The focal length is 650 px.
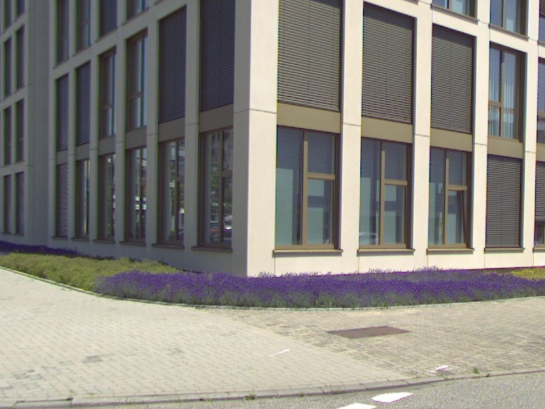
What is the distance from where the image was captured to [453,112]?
64.7ft

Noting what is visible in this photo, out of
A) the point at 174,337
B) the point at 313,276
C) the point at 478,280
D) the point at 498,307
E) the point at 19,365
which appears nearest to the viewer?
the point at 19,365

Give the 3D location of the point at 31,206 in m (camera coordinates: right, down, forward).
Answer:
(-11.50, 0.15, 33.09)

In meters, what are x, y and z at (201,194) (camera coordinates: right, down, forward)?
(-1.88, -0.26, 18.01)

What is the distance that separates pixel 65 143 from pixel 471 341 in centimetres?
2270

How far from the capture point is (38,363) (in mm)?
7827

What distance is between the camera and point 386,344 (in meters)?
8.92

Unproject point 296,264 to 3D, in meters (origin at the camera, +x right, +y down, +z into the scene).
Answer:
(0.63, 1.45, 16.27)

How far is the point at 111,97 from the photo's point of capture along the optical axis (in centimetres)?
2400

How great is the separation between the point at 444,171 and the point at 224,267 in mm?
7701

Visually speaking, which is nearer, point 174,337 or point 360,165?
point 174,337

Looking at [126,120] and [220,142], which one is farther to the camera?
[126,120]

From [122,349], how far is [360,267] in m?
9.78

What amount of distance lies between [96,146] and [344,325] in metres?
16.8

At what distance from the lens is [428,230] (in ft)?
62.3

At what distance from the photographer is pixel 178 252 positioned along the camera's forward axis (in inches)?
736

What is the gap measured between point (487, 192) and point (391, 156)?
3.83 m

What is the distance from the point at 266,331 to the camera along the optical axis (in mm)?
9797

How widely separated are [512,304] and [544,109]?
11.5 meters

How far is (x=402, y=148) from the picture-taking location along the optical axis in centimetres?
1915

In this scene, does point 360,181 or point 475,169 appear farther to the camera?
point 475,169

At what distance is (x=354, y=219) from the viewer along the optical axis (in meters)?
17.3

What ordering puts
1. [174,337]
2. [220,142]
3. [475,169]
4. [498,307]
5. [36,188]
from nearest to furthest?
[174,337] < [498,307] < [220,142] < [475,169] < [36,188]
